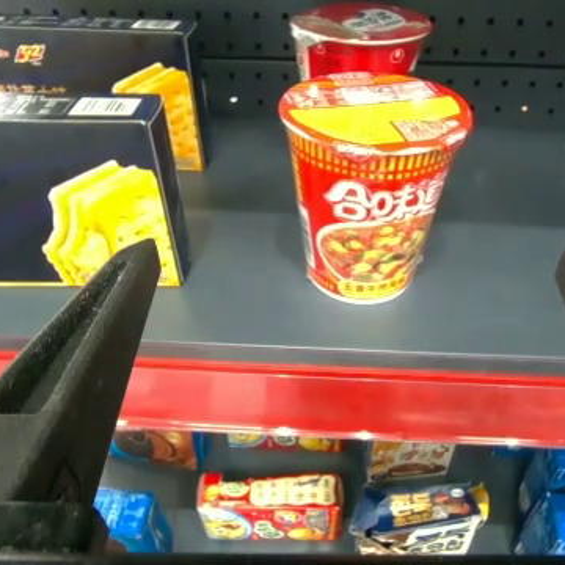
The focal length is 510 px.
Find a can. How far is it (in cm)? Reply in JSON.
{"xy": [377, 126], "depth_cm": 22.6}
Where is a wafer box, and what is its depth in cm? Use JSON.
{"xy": [54, 55], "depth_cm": 32.9}
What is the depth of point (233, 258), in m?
0.310
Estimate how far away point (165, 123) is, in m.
0.250
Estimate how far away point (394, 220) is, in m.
0.243
